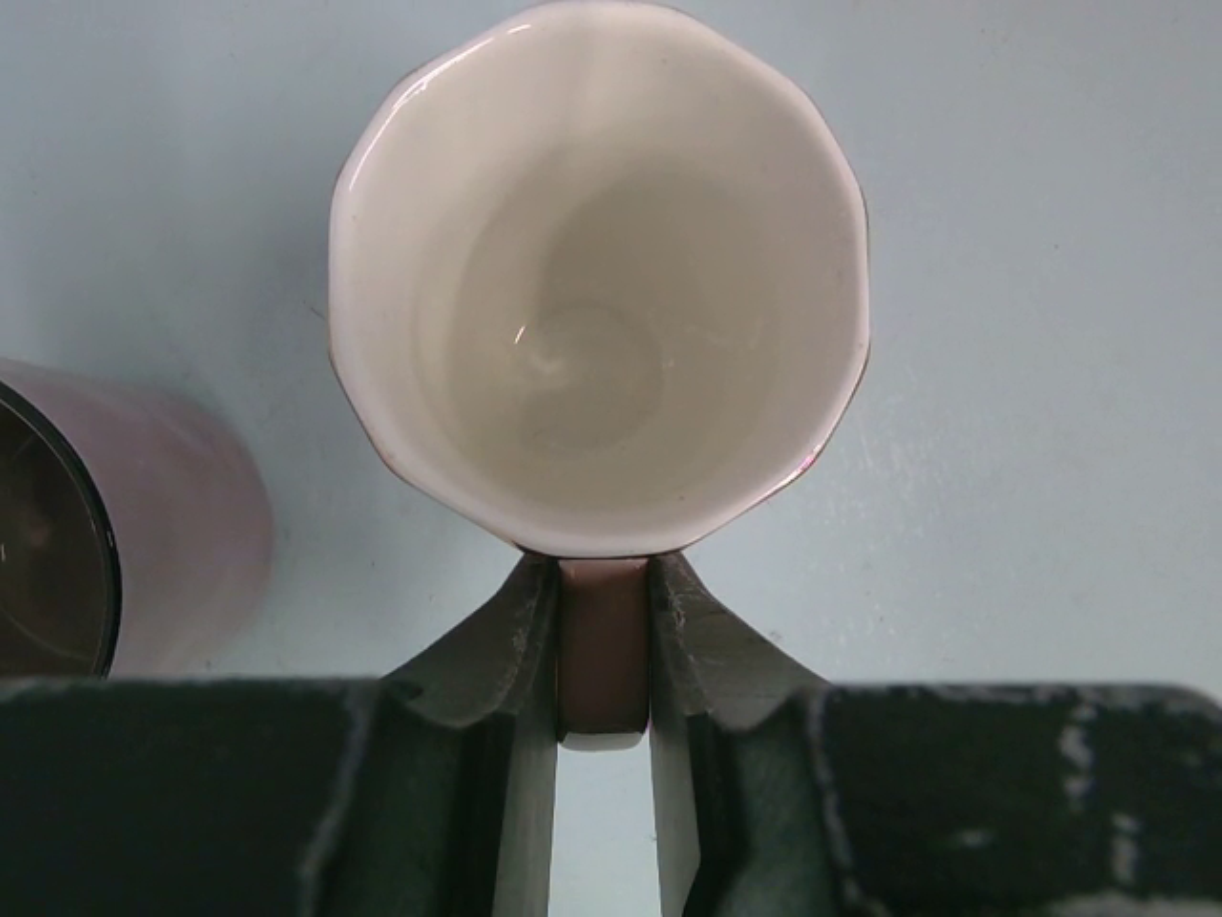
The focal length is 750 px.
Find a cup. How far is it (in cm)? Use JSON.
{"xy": [600, 323], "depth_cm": 20.7}
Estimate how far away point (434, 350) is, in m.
0.15
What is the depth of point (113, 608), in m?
0.13
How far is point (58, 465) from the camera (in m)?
0.20
